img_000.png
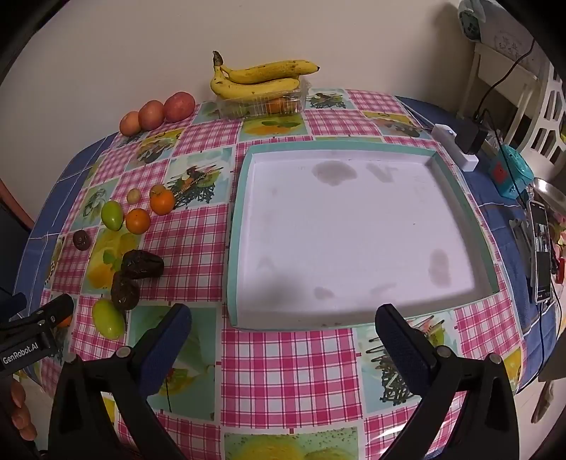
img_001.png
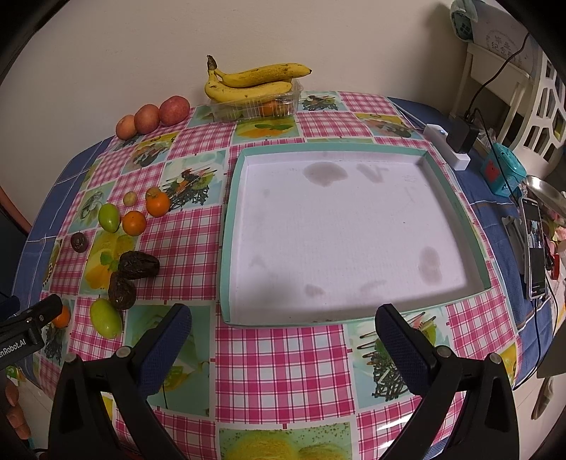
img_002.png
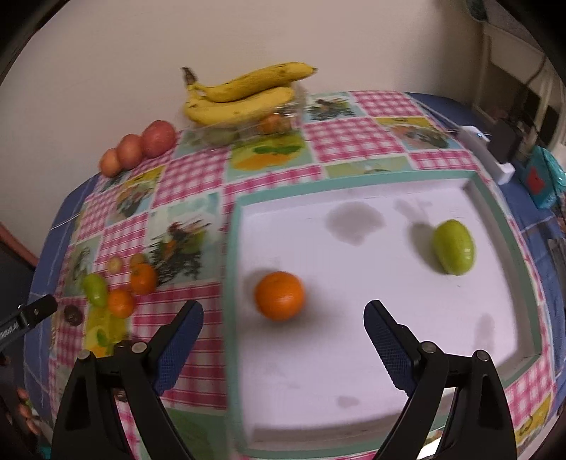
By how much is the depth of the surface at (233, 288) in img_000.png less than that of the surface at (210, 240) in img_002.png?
1.8 inches.
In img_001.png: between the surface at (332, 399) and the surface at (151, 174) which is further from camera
The surface at (151, 174).
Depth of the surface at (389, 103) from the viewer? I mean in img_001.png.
Around 16.3 inches.
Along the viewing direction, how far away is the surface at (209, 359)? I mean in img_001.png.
Around 7.0 inches.
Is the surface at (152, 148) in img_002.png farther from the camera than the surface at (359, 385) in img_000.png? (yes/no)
Yes.
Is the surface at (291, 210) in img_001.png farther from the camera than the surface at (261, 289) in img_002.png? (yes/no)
Yes.
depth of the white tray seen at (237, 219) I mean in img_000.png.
Around 8.6 inches.
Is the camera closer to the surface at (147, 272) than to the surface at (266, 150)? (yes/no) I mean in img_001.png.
Yes.
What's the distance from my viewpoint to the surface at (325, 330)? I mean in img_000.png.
Around 7.2 inches.
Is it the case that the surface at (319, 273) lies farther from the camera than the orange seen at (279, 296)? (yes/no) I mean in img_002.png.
Yes.
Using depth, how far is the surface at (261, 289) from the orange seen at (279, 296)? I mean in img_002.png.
Around 0.6 inches.
